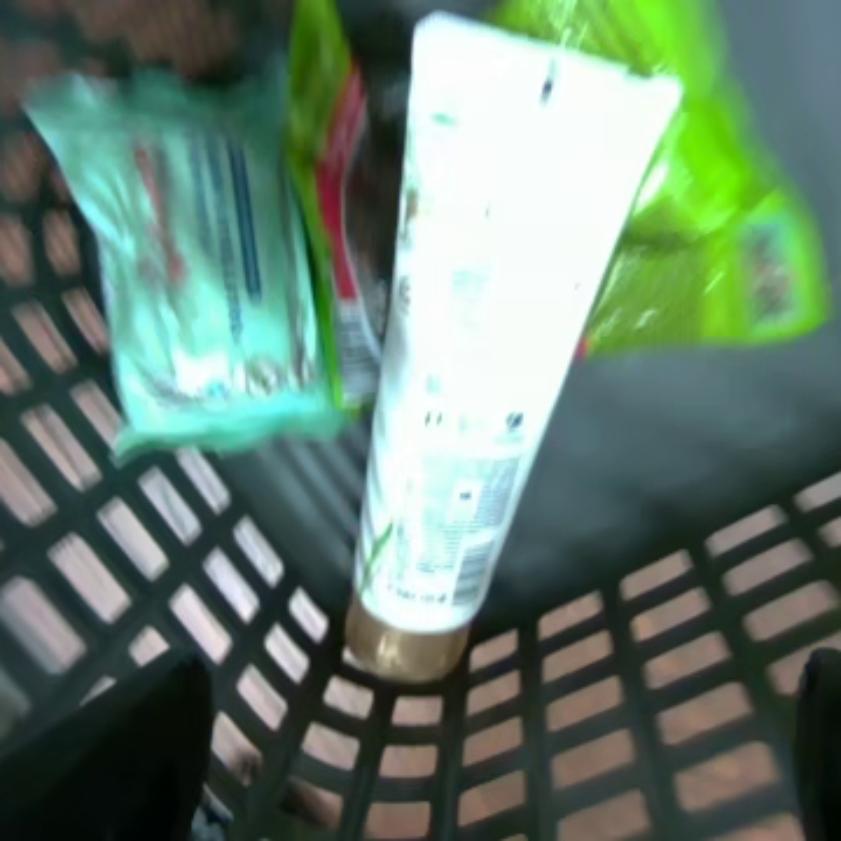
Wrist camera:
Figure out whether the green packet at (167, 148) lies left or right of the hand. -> left
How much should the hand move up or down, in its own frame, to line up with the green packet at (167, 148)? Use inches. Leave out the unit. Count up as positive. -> 1.8
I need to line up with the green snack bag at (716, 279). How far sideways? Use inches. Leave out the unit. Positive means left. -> -2.9
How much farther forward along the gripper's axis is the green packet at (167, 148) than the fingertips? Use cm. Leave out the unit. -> 17.4
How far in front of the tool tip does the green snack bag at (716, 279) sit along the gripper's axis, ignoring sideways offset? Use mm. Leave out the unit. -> 170
